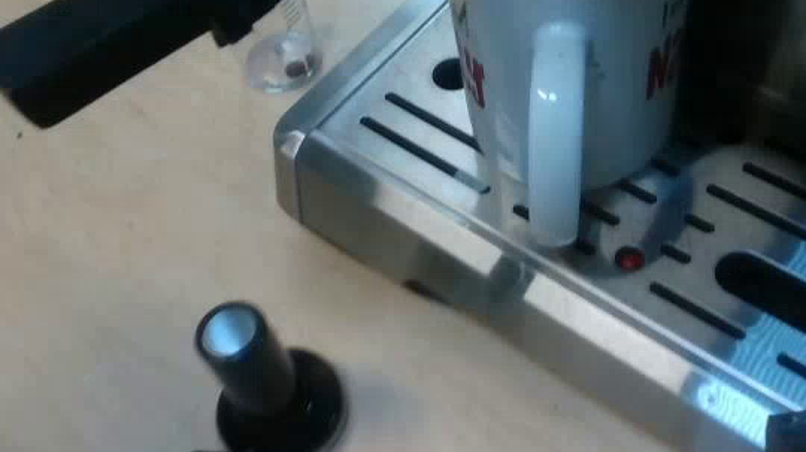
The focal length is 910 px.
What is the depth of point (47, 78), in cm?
20.7
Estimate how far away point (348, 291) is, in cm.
39.5
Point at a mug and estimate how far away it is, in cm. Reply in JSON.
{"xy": [569, 41], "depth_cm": 26.7}
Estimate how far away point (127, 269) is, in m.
0.412
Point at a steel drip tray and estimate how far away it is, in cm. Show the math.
Location: (732, 290)
Endpoints: (573, 381), (716, 147)
Size in pixels = √((716 - 573)² + (381 - 147)²) = 274 px
Real size ≈ 10.4 cm
Distance from the camera = focal length · real size / size in pixels = 910 · 10.4 / 274 = 34.5 cm
